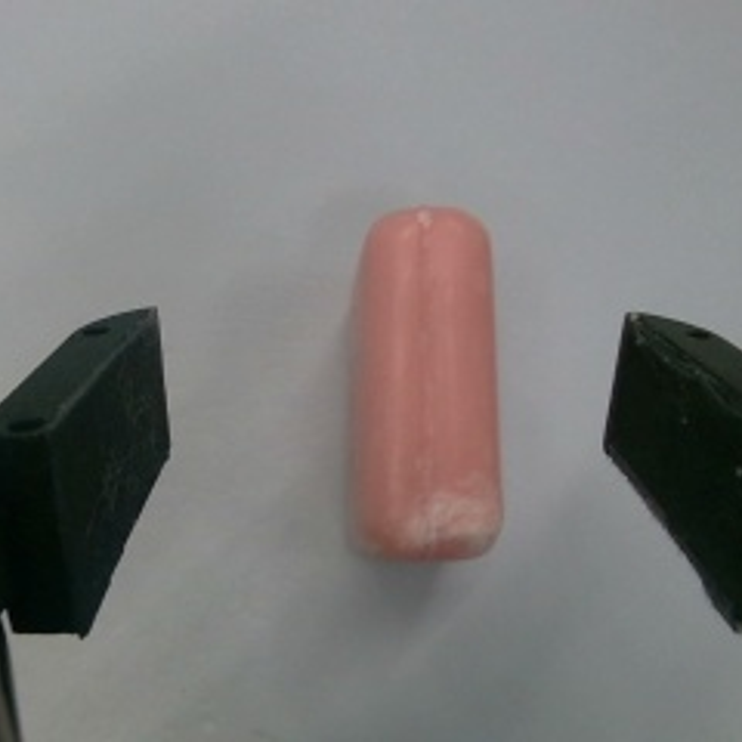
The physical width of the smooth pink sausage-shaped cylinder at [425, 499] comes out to 3 centimeters.
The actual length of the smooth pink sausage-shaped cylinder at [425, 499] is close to 8 centimeters.
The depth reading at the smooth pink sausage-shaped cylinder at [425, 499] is 13 centimeters.
